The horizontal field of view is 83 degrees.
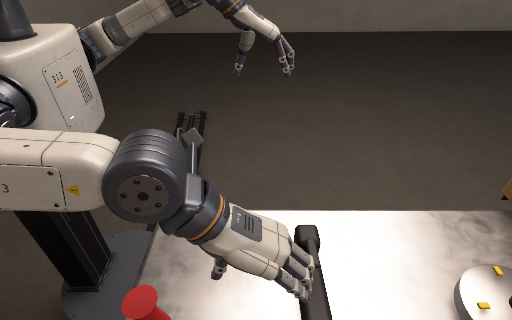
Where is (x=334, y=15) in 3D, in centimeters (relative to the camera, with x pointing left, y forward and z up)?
(-138.9, 515.5, 255.8)

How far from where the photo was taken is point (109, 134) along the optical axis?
2.617 meters

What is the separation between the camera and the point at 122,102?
3.124 m

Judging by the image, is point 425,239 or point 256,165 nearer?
point 425,239

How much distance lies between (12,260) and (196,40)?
168.03 inches

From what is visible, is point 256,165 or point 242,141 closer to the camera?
point 256,165

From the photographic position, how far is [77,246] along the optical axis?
1059mm

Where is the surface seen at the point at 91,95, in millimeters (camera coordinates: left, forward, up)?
(459, 813, 180)

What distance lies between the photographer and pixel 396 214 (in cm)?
71.7

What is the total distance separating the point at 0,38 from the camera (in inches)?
25.11

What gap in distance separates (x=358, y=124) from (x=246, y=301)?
244.1cm

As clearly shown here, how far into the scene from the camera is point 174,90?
3355 mm

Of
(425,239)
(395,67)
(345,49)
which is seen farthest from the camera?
(345,49)

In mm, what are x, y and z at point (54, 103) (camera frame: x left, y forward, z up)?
(467, 675, 131)

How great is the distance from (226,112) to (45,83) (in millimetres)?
2302

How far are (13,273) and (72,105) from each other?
4.481 ft

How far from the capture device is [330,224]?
27.32 inches

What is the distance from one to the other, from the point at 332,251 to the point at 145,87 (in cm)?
333.0

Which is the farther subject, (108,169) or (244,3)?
(244,3)

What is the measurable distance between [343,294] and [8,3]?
2.959 ft

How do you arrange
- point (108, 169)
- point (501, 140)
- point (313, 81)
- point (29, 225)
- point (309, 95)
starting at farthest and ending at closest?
1. point (313, 81)
2. point (309, 95)
3. point (501, 140)
4. point (29, 225)
5. point (108, 169)

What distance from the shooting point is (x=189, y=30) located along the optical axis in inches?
210.39

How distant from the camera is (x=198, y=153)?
2.304 metres
